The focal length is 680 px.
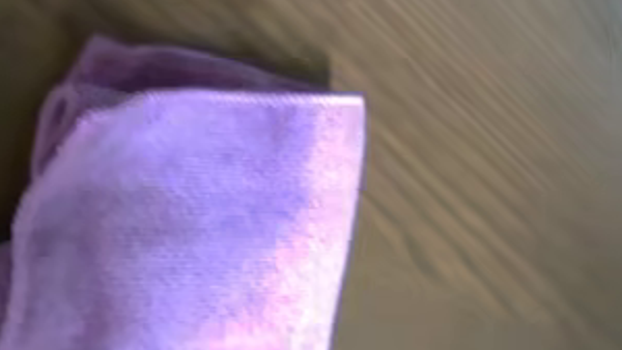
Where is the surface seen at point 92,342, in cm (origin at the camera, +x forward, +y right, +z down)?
(20.7, -7.0, 5.4)

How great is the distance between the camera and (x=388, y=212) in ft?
1.144

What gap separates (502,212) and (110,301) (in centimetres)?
27.1

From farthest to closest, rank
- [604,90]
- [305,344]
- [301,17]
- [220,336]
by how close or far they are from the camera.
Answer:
[604,90] > [301,17] > [305,344] > [220,336]

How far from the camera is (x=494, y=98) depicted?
399 mm

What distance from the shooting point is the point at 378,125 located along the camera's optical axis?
1.105ft

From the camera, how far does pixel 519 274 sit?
1.421ft

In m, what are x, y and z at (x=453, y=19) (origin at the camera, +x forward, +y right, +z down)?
(0.368, 0.073, -0.082)

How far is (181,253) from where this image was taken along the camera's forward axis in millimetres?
223

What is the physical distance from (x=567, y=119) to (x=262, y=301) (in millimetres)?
284

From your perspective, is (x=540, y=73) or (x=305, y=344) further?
(x=540, y=73)

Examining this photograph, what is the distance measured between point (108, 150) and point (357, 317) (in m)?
0.186

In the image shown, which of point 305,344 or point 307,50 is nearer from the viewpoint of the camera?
point 305,344

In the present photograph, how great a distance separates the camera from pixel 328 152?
0.834 ft

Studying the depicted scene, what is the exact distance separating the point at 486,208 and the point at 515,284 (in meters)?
0.060

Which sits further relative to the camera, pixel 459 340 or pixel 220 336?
pixel 459 340

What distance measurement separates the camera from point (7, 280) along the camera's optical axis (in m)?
0.195

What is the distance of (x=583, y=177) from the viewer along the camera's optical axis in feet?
1.552

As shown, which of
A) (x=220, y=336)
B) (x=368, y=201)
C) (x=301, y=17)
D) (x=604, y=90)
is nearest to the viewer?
(x=220, y=336)

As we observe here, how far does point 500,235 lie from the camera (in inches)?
16.38

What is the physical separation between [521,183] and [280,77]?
0.644ft

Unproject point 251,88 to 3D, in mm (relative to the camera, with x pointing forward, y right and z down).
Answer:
(276, -25, -36)

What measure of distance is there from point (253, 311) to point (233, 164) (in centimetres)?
5.6
